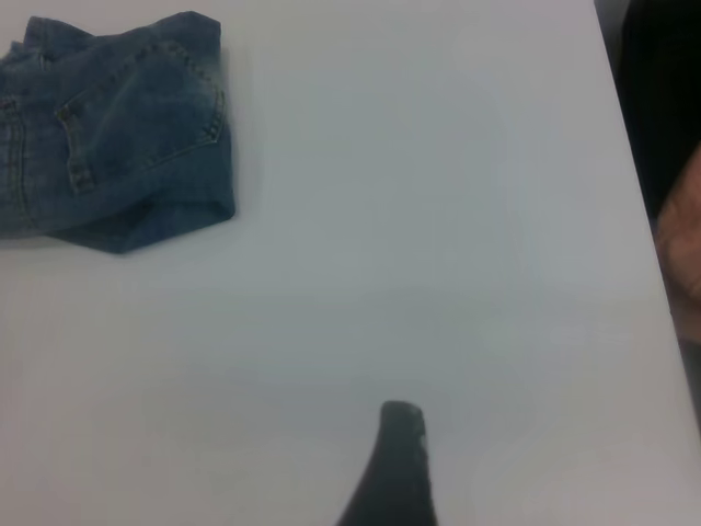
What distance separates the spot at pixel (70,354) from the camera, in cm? 47.6 cm
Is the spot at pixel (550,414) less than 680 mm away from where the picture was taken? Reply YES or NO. YES
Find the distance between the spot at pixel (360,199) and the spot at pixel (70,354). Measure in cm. 24.6 cm
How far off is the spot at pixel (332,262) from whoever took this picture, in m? 0.508 m
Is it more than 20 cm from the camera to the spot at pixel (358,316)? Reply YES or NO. YES
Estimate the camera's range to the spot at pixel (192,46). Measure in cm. 58.0 cm
